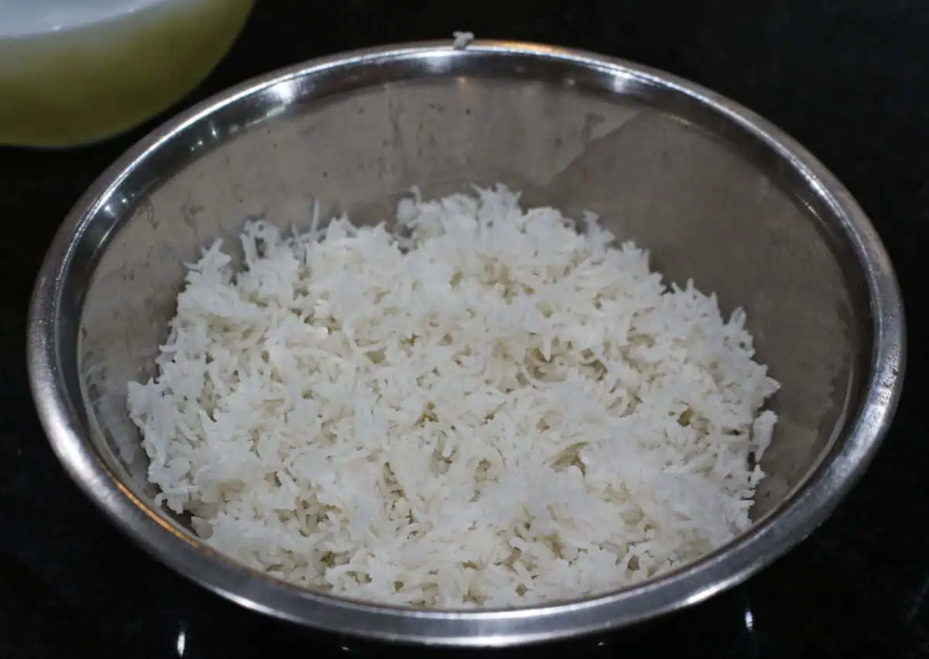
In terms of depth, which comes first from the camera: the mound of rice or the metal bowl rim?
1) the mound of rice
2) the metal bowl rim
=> 2) the metal bowl rim
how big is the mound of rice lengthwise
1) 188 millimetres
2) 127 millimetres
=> 1) 188 millimetres
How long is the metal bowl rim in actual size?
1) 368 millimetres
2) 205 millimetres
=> 2) 205 millimetres
